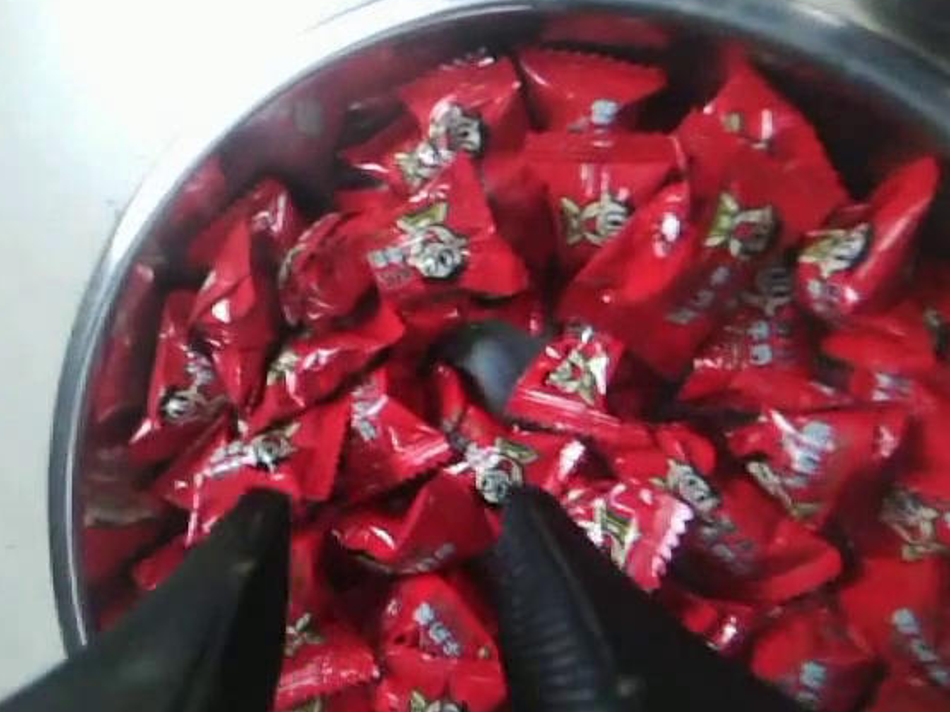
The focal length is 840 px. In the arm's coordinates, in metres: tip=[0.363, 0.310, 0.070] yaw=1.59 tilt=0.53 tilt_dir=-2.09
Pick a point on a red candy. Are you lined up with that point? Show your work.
Red candy: pixel (579, 91)
Going straight down, the gripper lands at: (535, 446)
Error right in the image ≈ 0.006 m
Error up in the image ≈ 0.075 m
Image right, in the arm's axes = (cos(yaw), sin(yaw)) = (cos(1.59), sin(1.59)) = (-0.019, 1.000)
Image up, in the arm's axes = (-sin(yaw), cos(yaw)) = (-1.000, -0.019)
Move = error right * image right + error up * image up = 0.006 * (-0.019, 1.000) + 0.075 * (-1.000, -0.019) = (-0.075, 0.005) m
Target = tip + move = (0.363, 0.310) + (-0.075, 0.005) = (0.288, 0.315) m
Distance to move = sqrt((-0.075)^2 + 0.005^2) = 0.075 m
Lined up (within 0.02 m)? 0.075 >= 0.02, so no
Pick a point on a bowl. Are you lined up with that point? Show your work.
Bowl: pixel (875, 100)
Going straight down, the gripper lands at: (535, 446)
Error right in the image ≈ 0.058 m
Error up in the image ≈ 0.068 m
Image right, in the arm's axes = (cos(yaw), sin(yaw)) = (cos(1.59), sin(1.59)) = (-0.019, 1.000)
Image up, in the arm's axes = (-sin(yaw), cos(yaw)) = (-1.000, -0.019)
Move = error right * image right + error up * image up = 0.058 * (-0.019, 1.000) + 0.068 * (-1.000, -0.019) = (-0.069, 0.057) m
Target = tip + move = (0.363, 0.310) + (-0.069, 0.057) = (0.294, 0.367) m
Distance to move = sqrt((-0.069)^2 + 0.057^2) = 0.089 m
Lined up (within 0.02 m)? 0.089 >= 0.02, so no
